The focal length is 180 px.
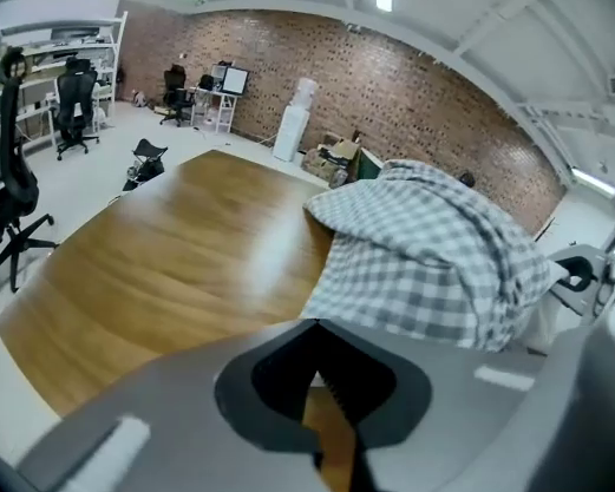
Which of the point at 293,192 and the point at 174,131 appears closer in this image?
the point at 293,192

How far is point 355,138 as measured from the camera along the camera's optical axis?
2334 millimetres

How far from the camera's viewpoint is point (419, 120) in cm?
198.4

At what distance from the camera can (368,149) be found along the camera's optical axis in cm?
244.5

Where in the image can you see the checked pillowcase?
(429, 257)

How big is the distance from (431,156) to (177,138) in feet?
12.40

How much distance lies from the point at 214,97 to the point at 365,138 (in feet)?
8.51

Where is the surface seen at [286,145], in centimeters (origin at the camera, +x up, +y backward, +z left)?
(147.3, -240.4, 32.3)

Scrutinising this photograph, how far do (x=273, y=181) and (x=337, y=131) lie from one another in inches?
103.49

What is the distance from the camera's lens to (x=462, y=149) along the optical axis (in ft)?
6.49

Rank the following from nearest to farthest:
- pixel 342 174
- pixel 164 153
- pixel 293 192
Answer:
pixel 293 192
pixel 164 153
pixel 342 174

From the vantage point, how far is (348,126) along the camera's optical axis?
2344 millimetres

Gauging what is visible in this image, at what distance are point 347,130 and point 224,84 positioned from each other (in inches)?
82.89

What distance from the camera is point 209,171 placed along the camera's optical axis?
350 millimetres

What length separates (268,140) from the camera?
2.77 meters

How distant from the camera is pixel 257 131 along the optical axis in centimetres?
272.9

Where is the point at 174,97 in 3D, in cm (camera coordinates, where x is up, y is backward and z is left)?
(243.3, -202.5, 228.2)

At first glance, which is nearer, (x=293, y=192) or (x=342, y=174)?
(x=293, y=192)
